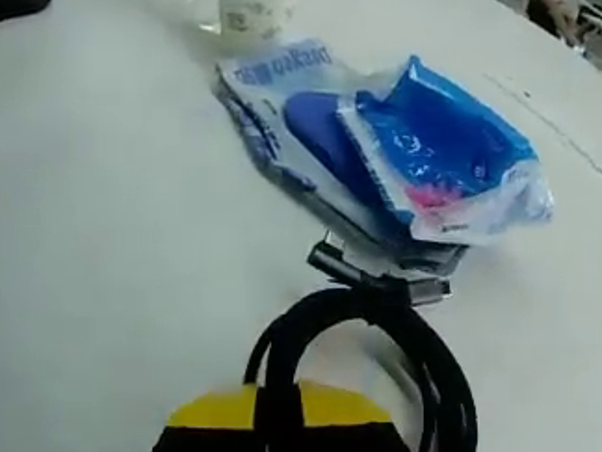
Input: I want to know how far the blue packets at x=411, y=151 is from the camera. Use centimeters. Answer in JSON.
Output: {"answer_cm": 21.6}
Input: So how far is the blue packets at x=411, y=151 from the table at x=86, y=263 (centimeters)? Answer in JSON.
Output: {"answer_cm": 18.3}
Input: Is pixel x=10, y=103 located more distant from the camera compared to the table at x=86, y=263? Answer in JSON.
Output: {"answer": true}
Input: Pixel x=268, y=181 — depth (centimeters)? Answer in JSON.
Output: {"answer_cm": 22.5}
Input: Would you say pixel x=478, y=196 sits under 30 centimetres away from the camera? Answer in JSON.
Output: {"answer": true}
Input: Let me know the depth of pixel x=12, y=419. Use centimeters. Answer in JSON.
Output: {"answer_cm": 11.2}
